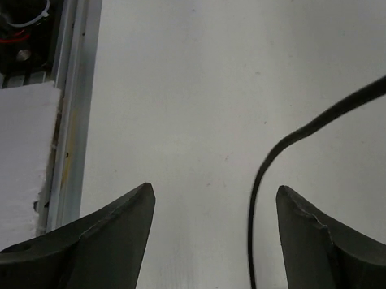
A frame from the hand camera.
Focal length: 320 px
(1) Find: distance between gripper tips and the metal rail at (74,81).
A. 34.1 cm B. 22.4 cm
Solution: A. 34.1 cm
